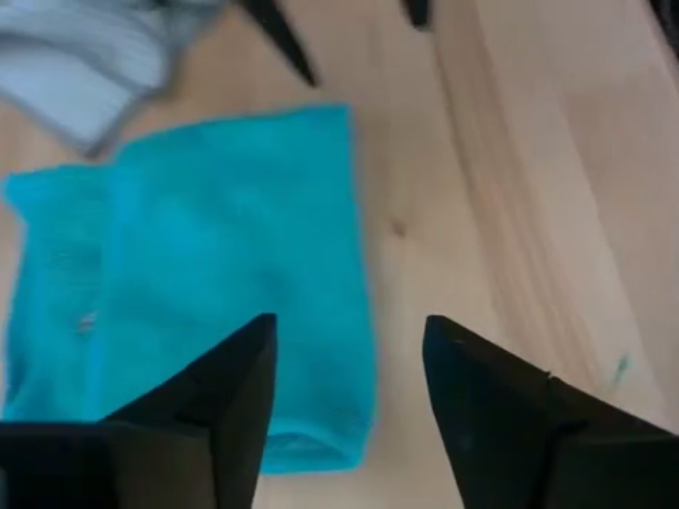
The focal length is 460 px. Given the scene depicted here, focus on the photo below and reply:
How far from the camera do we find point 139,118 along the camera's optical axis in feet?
0.84

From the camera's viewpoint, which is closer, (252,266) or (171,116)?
(252,266)

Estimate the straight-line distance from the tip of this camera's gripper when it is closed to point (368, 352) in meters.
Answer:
0.05

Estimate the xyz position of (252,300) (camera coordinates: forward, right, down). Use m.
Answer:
(0.180, -0.035, 0.018)

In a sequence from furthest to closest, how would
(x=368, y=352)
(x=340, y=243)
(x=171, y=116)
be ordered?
(x=171, y=116) → (x=340, y=243) → (x=368, y=352)

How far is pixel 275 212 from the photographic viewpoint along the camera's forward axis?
196mm

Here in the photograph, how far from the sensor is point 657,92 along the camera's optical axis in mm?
198

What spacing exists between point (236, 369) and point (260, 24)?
13.5cm

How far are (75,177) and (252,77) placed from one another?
0.359 feet

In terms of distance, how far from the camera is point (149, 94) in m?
0.26

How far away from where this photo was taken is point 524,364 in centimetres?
7.8

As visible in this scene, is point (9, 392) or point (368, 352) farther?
point (9, 392)

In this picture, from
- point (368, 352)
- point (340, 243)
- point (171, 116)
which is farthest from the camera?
point (171, 116)

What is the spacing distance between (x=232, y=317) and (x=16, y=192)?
0.16 metres

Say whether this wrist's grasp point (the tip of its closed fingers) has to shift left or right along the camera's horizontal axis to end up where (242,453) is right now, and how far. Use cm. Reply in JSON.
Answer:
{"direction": "left", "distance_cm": 1.8}

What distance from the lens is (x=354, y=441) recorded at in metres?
0.15

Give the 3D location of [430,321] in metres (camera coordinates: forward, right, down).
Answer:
(0.101, 0.020, 0.015)

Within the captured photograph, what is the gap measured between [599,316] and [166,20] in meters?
0.27

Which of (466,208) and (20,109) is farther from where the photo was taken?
(20,109)

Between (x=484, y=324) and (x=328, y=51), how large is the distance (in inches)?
6.32

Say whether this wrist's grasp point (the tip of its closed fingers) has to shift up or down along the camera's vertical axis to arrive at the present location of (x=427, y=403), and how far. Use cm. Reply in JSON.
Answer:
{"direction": "down", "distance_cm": 3.5}

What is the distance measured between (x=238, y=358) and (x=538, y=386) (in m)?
0.05

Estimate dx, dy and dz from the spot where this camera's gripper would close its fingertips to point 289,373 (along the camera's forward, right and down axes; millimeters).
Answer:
(47, -21, 21)

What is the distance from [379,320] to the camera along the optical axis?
185 mm

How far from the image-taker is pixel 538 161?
0.20 meters

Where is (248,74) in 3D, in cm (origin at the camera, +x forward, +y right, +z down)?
(24.8, -5.0, -9.9)

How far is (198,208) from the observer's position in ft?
0.67
